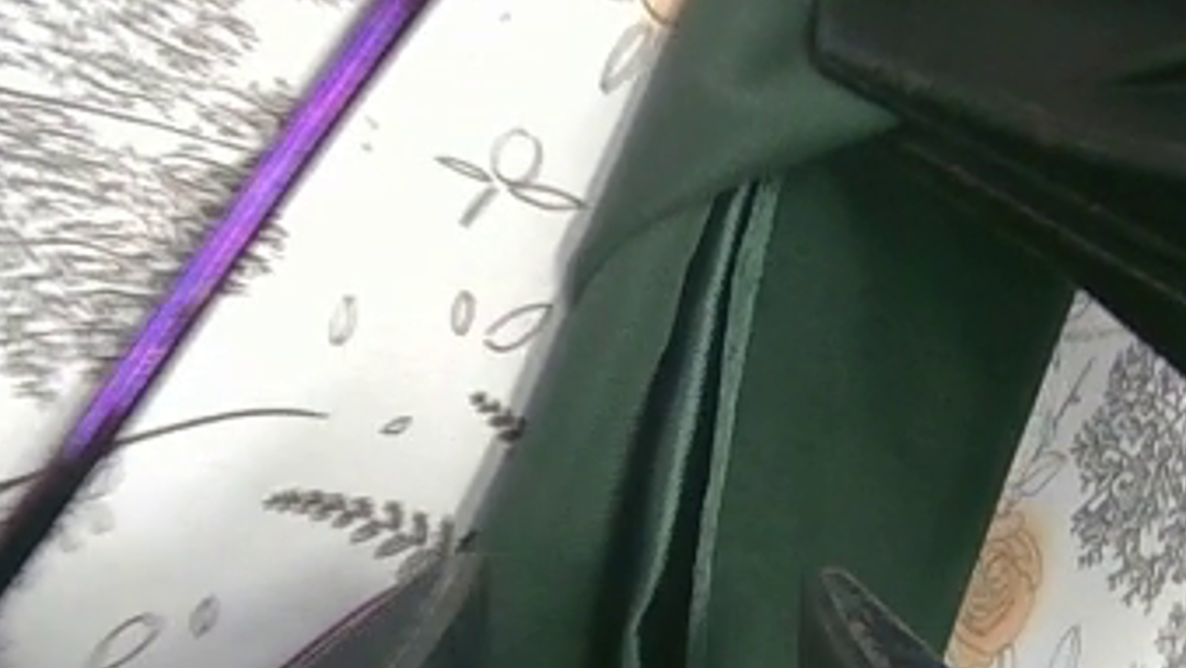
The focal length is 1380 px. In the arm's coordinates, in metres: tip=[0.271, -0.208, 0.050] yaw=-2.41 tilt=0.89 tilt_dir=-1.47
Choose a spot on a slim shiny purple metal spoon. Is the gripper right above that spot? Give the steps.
Slim shiny purple metal spoon: pixel (299, 145)
Spot straight below the gripper: (505, 535)
Offset right in the image ≈ -0.023 m
Offset up in the image ≈ 0.048 m
Image right, in the arm's axes = (cos(yaw), sin(yaw)) = (cos(-2.41), sin(-2.41)) = (-0.744, -0.668)
Image up, in the arm's axes = (-sin(yaw), cos(yaw)) = (0.668, -0.744)
Move = offset right × image right + offset up × image up = -0.023 × (-0.744, -0.668) + 0.048 × (0.668, -0.744) = (0.049, -0.020) m
New position = tip + move = (0.271, -0.208) + (0.049, -0.020) = (0.320, -0.228) m
Length of the move = √(0.049² + (-0.020)²) = 0.053 m
Lined up (within 0.02 m)? 0.053 ≥ 0.02, so no
